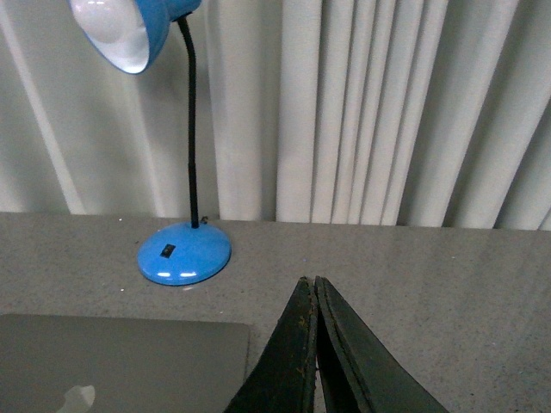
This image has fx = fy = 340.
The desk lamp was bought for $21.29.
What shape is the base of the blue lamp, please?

Round, like a disc

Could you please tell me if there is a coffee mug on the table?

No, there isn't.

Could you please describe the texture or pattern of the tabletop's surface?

The tabletop is grey with a fine speckled pattern.

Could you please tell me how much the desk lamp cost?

The desk lamp cost $21.29.

What is the distance between the camera and point (240, 279) (centimeters)? Roughly is fine. Don't use digits.

forty-nine centimetres

Can you estimate how far point (434, 318) is from the laptop lid at pixel (120, 361) (centimeters)? Roughly is fine. Don't use digits.

thirty-seven centimetres

